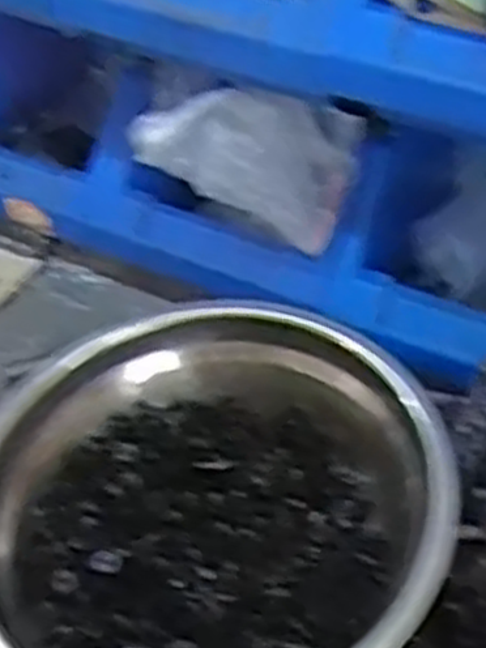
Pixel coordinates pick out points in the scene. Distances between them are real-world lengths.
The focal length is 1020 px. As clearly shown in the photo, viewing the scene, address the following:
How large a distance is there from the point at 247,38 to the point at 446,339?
0.176m

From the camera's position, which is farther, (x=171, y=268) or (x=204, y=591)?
(x=171, y=268)

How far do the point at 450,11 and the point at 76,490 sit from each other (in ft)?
0.865

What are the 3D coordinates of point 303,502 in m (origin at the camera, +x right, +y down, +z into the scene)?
(0.027, 0.080, 0.454)

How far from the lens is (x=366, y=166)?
0.532 meters

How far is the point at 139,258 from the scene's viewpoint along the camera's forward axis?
583 mm

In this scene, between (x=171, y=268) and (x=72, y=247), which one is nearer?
(x=171, y=268)

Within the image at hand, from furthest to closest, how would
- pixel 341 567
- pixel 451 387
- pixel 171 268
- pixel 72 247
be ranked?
pixel 72 247 > pixel 171 268 > pixel 451 387 > pixel 341 567

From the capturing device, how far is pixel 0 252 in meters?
0.650

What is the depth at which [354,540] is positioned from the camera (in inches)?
17.33

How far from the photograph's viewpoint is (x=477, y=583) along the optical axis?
1.396 feet

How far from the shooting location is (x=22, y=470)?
0.448 meters

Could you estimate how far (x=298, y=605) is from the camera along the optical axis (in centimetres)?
42.0

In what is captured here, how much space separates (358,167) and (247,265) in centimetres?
8.0

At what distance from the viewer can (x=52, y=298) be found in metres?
0.620

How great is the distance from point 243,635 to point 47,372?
141 mm

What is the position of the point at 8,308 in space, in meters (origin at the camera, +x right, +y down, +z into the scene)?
(-0.138, -0.009, 0.614)

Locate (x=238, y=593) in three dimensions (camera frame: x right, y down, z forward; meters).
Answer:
(-0.002, 0.114, 0.431)

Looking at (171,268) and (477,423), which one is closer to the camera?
(477,423)

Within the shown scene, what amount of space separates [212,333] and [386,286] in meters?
0.105

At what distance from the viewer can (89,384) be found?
469 millimetres

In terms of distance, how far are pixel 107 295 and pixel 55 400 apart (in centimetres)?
16.7

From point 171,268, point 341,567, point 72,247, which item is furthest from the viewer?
point 72,247
